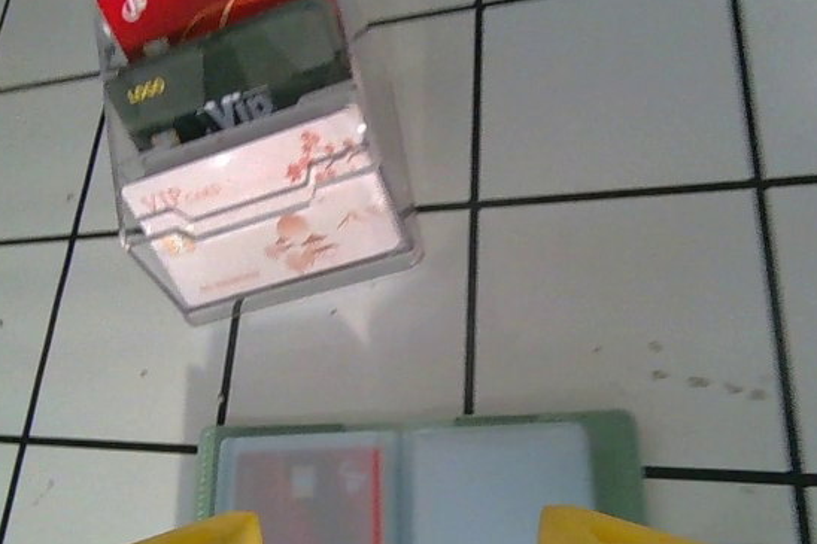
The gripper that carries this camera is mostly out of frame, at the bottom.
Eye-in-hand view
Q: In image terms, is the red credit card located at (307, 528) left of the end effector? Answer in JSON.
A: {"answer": true}
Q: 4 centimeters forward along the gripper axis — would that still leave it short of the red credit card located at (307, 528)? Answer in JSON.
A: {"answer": true}
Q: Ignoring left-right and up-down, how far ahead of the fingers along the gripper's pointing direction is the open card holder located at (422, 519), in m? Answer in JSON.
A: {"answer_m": 0.074}
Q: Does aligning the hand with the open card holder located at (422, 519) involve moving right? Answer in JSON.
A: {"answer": true}
